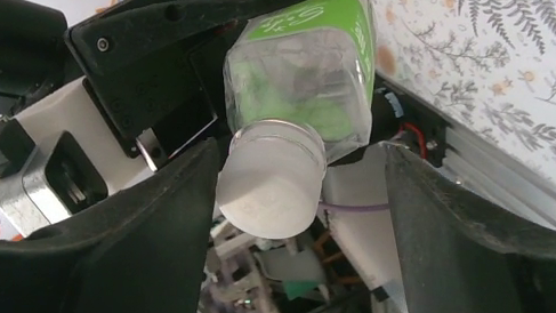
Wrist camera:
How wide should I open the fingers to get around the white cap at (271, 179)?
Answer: 1.2 inches.
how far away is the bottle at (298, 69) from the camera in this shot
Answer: 6.6 inches.
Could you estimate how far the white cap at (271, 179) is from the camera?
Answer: 5.2 inches.
